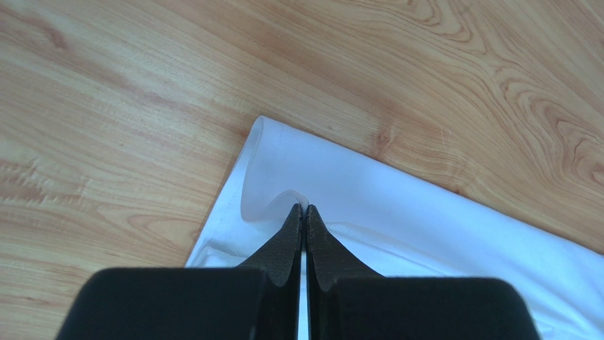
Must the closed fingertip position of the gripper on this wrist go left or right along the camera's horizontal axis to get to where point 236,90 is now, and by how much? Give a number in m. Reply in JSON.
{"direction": "left", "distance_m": 0.044}

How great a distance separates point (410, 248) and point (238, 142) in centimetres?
17.1

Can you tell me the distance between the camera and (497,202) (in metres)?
0.285

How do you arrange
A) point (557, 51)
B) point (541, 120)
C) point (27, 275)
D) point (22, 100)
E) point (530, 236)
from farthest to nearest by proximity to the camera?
point (530, 236)
point (541, 120)
point (557, 51)
point (27, 275)
point (22, 100)

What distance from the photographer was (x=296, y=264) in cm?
8.0

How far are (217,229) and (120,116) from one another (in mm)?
97

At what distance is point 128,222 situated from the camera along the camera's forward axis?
0.678ft

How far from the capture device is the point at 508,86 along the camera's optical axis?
0.801 ft

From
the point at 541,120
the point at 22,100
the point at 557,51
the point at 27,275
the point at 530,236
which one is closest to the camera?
the point at 22,100

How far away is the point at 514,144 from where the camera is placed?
0.266 meters

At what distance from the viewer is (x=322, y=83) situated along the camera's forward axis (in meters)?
0.207

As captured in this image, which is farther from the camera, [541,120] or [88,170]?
[541,120]

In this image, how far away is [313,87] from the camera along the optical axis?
20.7 centimetres

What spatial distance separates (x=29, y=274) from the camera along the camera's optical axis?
0.202 metres

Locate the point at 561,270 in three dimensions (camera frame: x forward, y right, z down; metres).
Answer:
(0.322, 0.271, 0.103)

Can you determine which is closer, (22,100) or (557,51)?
(22,100)

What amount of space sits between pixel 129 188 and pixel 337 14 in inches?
6.90

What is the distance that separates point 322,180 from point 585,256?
328 mm

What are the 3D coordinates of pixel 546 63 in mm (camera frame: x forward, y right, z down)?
(246, 195, -89)

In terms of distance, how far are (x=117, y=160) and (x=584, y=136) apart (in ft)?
1.283

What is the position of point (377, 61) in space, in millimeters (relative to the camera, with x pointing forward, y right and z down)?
(211, 50, -77)

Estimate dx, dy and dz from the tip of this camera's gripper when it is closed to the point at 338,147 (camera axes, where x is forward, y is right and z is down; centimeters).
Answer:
(7.5, 2.4, -3.8)

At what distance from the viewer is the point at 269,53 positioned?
19.3 centimetres

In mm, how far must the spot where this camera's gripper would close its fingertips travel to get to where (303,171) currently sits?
76

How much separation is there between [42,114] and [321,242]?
0.600 ft

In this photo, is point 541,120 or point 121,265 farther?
point 541,120

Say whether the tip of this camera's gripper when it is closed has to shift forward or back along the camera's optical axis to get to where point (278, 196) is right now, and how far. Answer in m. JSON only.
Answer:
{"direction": "forward", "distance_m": 0.073}
